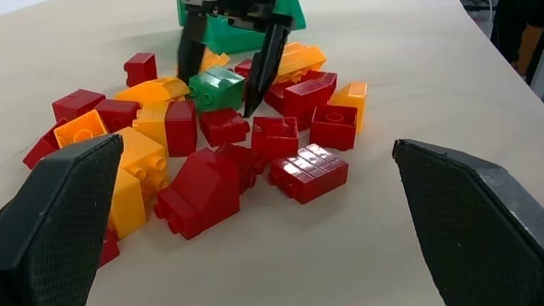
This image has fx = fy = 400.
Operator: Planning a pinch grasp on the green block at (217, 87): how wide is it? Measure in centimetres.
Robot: 4.1
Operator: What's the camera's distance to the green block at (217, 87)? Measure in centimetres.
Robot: 30.5
